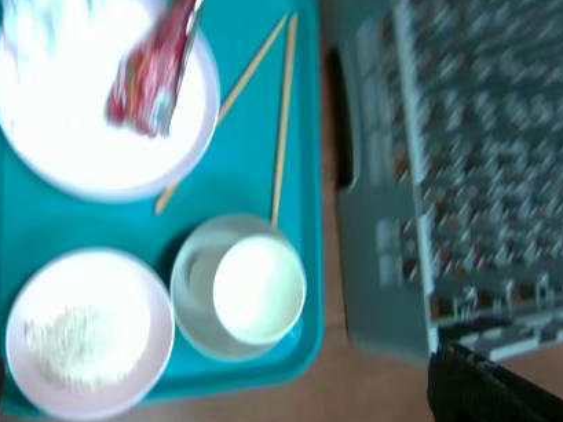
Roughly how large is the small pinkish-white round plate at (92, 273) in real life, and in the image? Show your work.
Real size: about 12.4 cm
Edges: (90, 248), (90, 421)
Apparent size = 421 - 248 = 173 px
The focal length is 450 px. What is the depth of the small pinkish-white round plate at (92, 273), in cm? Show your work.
Depth = focal length * real size / apparent size = 450 * 12.4 / 173 = 32.3 cm
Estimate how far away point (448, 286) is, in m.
0.505
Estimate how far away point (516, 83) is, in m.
0.554
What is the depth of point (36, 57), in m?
0.359
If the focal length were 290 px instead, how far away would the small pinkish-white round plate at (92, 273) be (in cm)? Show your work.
Depth = focal length * real size / apparent size = 290 * 12.4 / 173 = 20.8 cm
